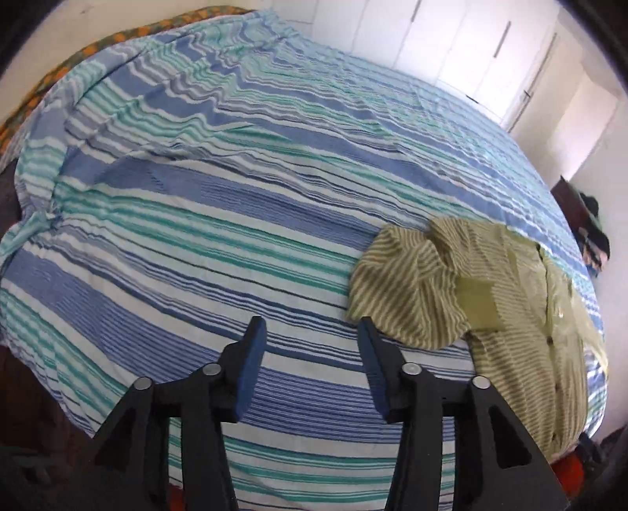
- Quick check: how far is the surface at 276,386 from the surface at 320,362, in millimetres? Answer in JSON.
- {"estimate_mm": 42}
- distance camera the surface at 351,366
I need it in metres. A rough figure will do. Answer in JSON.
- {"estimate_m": 0.19}
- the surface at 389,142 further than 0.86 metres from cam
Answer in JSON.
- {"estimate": false}
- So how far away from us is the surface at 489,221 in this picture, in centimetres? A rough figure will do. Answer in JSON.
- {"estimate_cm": 37}
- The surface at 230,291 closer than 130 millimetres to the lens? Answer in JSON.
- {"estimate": false}
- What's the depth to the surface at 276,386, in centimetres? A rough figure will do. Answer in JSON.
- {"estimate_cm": 17}
